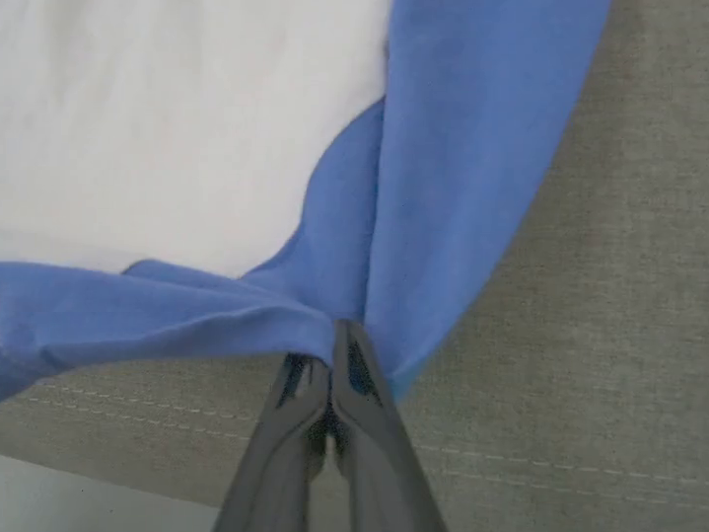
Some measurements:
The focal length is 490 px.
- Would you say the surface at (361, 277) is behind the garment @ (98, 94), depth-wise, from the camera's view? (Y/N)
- N
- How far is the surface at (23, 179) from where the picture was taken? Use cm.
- Looks like 19.8 cm.
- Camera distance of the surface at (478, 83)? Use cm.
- Roughly 15.7 cm from the viewpoint.
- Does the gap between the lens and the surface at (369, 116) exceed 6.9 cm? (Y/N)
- Y
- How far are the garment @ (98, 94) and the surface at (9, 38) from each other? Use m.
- Estimated: 0.067 m.
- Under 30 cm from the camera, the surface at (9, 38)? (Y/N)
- Y
